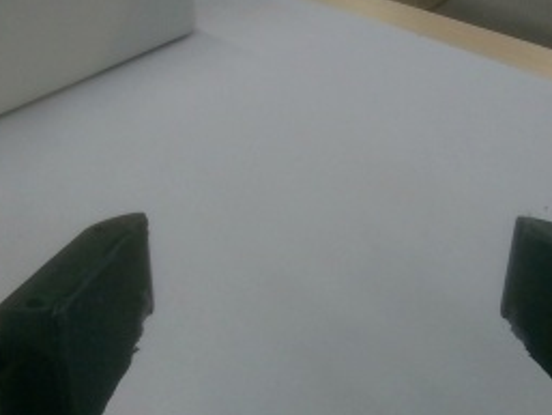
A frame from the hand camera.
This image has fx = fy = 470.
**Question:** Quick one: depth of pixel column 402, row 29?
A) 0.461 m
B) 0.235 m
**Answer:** A) 0.461 m

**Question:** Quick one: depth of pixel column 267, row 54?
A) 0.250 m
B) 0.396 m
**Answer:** B) 0.396 m

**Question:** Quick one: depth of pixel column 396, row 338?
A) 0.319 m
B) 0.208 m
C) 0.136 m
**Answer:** B) 0.208 m

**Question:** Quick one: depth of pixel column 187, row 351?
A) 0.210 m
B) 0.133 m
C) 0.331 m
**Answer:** A) 0.210 m

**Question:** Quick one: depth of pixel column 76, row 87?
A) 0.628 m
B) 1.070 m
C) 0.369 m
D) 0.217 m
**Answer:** C) 0.369 m

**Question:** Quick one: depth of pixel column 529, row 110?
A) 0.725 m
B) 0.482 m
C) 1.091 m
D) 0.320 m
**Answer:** D) 0.320 m

